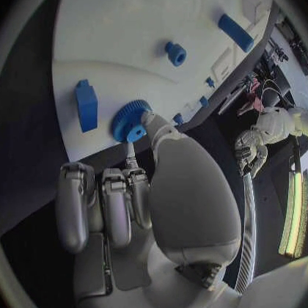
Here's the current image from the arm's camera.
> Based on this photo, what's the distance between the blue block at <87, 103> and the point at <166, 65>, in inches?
Roughly 3.0in.
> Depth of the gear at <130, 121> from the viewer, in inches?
Roughly 4.7in.
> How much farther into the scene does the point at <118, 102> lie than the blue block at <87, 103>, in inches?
Roughly 1.9in.
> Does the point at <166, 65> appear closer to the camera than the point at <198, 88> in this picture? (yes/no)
Yes.
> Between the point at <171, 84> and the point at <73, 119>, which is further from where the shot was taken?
The point at <171, 84>.
